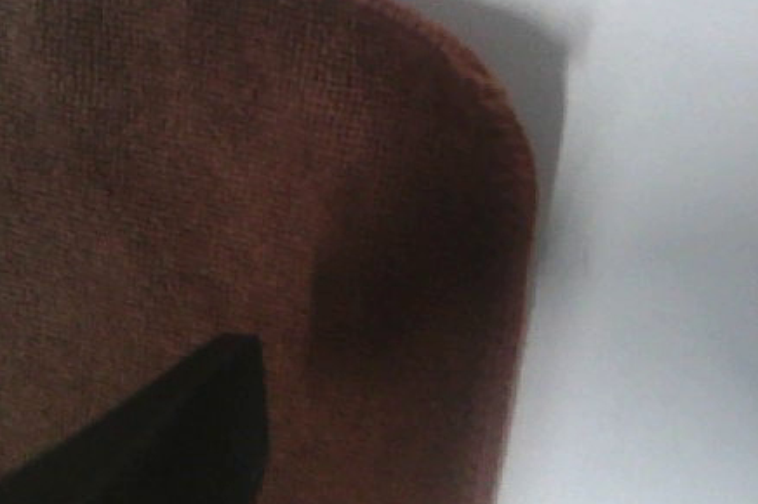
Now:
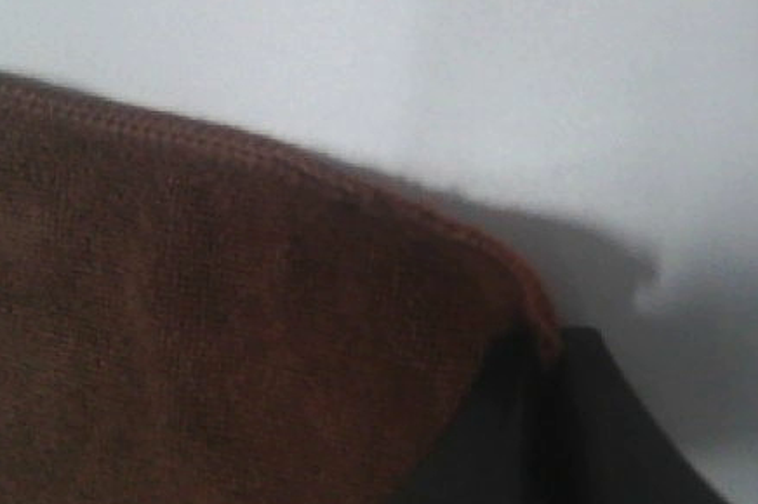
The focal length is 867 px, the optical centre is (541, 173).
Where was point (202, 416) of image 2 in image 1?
[96, 168]
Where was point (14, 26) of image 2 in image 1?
out of view
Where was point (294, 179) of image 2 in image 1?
out of view
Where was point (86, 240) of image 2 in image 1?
out of view
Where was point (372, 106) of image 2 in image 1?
out of view
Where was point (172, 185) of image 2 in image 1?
out of view
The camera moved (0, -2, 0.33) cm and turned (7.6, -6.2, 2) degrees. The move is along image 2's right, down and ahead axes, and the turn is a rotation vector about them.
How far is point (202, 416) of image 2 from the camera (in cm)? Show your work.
Same point in image 1: (96, 168)
Lens distortion: small
Corrected for the turn = (96, 168) rotated by (-7.6, 6.2, -2) degrees = (207, 295)
Parallax in y = 295 - 416 = -121 px
Pixels from centre = 295 - 173 = 122 px
Depth = (focal length * move down - pixels from centre * move ahead) / parallax = (867 * (-2) - 122 * 0.33) / (-121) = (-1734 - 40.26) / (-121) = -1774.26 / (-121) = 14.7 cm
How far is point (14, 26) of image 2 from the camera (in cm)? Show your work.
Same point in image 1: out of view, so can't triangulate
Estimated depth ≈ 15.4 cm
